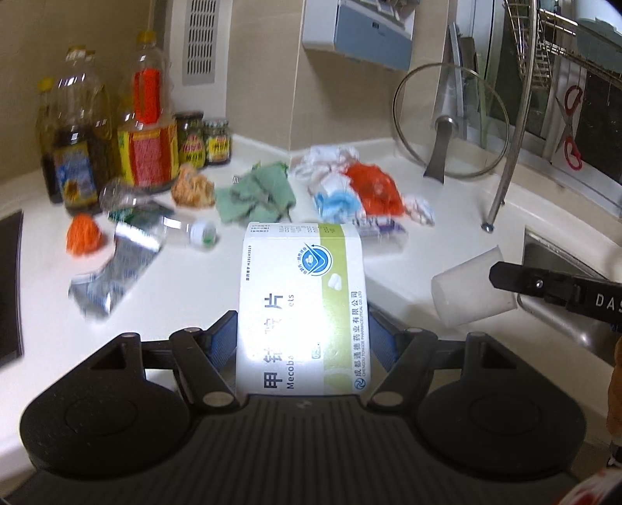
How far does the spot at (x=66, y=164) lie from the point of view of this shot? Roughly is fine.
About 317 millimetres
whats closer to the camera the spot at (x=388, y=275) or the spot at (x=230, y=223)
The spot at (x=388, y=275)
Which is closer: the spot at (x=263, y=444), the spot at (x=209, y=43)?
The spot at (x=263, y=444)
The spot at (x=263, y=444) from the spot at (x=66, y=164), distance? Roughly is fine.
About 471 millimetres
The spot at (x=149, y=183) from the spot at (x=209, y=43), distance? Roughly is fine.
About 342 millimetres
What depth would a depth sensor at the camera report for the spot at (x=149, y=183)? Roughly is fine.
About 441 millimetres
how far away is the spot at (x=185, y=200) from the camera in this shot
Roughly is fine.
About 410 millimetres
